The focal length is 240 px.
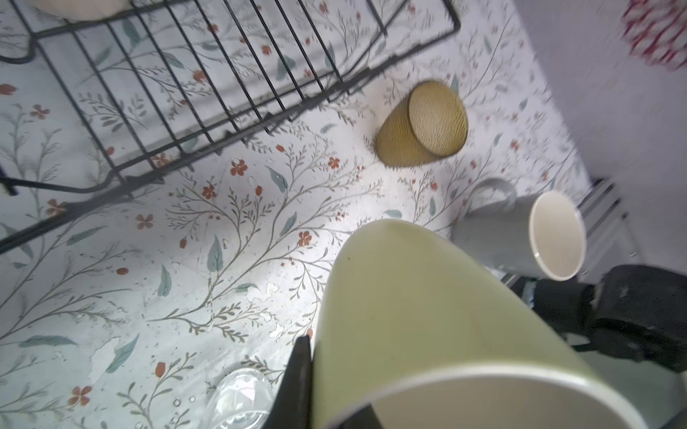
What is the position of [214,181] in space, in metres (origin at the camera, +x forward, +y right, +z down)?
(0.235, -0.106, -0.029)

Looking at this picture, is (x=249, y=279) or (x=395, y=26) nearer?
(x=249, y=279)

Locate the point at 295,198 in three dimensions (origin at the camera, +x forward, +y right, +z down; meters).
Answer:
(0.259, -0.030, -0.014)

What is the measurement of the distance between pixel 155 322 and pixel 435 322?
236 millimetres

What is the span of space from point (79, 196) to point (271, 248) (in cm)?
16.4

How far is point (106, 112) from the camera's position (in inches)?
8.36

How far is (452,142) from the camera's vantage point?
0.234 meters

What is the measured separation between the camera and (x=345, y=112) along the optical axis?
29.0 centimetres

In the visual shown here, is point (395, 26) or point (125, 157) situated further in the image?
point (395, 26)

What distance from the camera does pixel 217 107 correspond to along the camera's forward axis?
24.3cm

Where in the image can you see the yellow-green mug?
[428,315]

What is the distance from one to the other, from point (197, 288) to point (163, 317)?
3.4 cm

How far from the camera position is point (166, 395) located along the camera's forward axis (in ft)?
0.673

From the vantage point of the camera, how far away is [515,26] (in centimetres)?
41.6

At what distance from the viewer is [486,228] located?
26.7 centimetres

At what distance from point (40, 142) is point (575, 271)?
49.1 centimetres

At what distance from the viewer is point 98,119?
210mm

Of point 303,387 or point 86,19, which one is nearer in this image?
point 303,387
